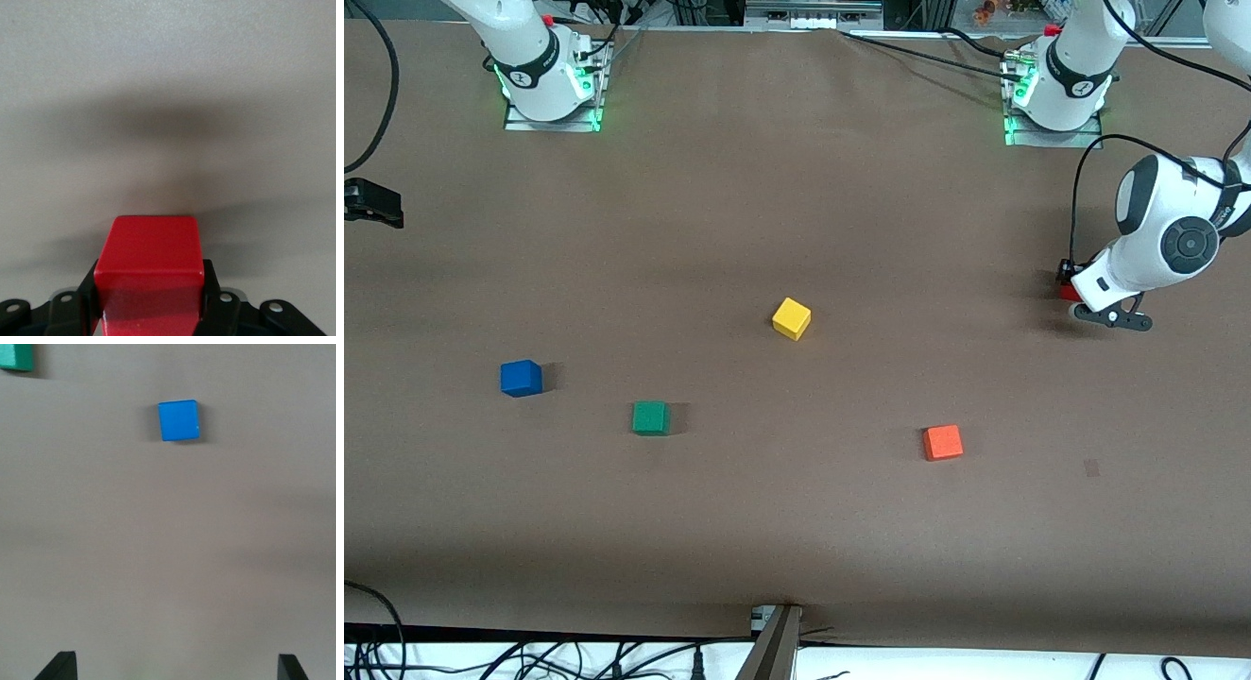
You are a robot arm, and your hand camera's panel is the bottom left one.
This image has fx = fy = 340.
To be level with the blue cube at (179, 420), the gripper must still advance 12.3 inches.
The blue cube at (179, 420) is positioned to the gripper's left.
